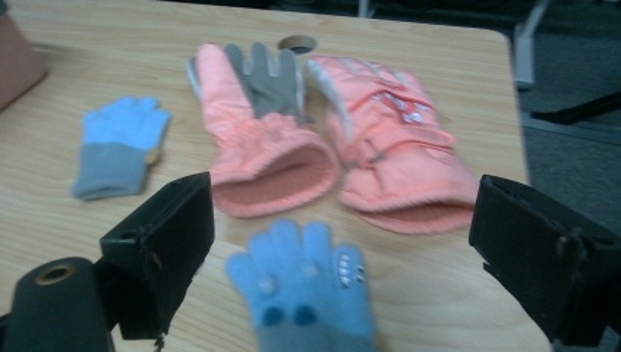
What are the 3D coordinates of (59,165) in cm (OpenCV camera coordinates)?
(-23.4, -1.0, 29.4)

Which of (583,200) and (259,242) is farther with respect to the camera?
(583,200)

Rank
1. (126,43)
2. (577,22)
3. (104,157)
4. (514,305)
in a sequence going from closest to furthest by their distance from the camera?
(514,305) < (104,157) < (126,43) < (577,22)

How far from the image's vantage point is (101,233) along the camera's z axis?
0.246 m

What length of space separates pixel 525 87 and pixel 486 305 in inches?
56.13

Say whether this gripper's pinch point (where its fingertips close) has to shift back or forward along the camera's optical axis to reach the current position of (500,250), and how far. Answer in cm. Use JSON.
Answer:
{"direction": "back", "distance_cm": 3.3}

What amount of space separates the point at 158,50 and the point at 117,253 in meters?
0.427

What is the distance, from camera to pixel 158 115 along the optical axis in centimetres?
32.1

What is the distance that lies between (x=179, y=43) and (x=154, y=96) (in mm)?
114

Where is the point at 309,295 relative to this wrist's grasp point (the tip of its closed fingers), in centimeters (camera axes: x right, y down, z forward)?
(-0.9, 6.7, 8.3)

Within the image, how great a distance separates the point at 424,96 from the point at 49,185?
0.344m

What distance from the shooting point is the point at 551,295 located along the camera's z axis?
66mm

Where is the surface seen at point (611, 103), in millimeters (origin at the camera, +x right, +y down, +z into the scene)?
(990, -237, 1040)

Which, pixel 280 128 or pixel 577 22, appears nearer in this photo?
pixel 280 128

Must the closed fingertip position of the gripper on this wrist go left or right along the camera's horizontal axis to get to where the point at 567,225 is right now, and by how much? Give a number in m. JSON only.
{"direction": "right", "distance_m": 0.043}

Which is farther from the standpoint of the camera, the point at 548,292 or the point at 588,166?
the point at 588,166

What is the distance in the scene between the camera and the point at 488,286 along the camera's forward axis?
8.12 inches

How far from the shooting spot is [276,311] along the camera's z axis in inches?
7.53

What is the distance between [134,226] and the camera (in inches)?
2.55

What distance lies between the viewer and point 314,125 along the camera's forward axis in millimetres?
307

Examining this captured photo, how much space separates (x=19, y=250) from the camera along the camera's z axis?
0.789 feet

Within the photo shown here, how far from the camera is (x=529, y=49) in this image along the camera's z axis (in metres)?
1.435

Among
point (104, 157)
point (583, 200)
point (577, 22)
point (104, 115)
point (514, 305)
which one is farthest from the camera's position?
point (577, 22)

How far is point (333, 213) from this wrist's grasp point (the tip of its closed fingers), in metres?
0.136

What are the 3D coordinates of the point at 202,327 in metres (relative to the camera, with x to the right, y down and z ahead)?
(-0.067, 0.096, 0.199)

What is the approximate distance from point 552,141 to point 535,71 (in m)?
0.445
